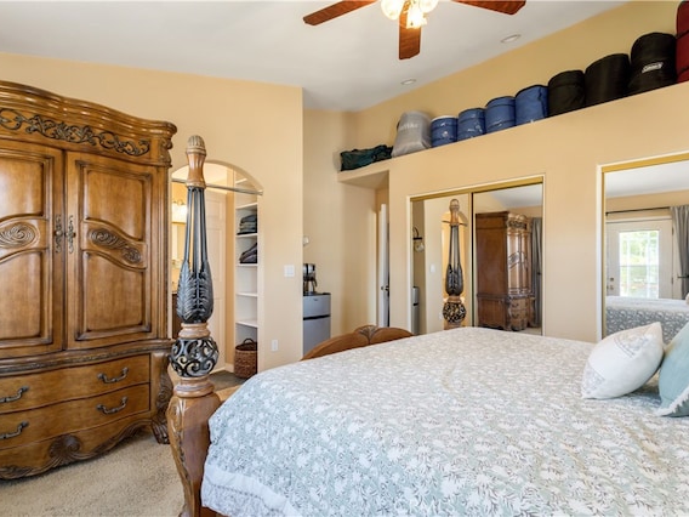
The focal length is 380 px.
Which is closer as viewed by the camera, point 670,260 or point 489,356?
point 489,356

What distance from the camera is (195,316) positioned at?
63.9 inches

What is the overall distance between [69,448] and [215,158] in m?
2.52

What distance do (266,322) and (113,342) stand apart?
5.26ft

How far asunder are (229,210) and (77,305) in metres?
2.58

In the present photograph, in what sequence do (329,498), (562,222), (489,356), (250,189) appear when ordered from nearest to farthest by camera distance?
(329,498), (489,356), (562,222), (250,189)

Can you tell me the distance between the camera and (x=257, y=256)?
13.3 ft

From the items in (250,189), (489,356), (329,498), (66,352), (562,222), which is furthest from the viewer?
(250,189)

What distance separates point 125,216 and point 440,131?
2.89 meters

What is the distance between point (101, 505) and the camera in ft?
6.49

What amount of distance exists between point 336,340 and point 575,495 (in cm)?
136

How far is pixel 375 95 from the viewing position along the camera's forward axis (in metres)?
4.43

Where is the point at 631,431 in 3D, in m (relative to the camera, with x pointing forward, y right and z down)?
(1.00, 0.76, 0.46)

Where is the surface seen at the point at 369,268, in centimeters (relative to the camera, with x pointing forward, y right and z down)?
(511, 34, 14)

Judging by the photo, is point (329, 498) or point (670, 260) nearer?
point (329, 498)

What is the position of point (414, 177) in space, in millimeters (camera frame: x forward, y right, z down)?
(4013, 736, -850)

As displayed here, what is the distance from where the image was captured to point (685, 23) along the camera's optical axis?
7.75 ft

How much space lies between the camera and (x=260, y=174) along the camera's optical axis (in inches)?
154

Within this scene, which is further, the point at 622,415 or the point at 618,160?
the point at 618,160

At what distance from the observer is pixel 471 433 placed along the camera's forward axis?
99 cm

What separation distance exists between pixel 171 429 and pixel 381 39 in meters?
3.16

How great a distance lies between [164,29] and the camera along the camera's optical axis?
2.91 m

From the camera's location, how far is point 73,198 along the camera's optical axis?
2311mm
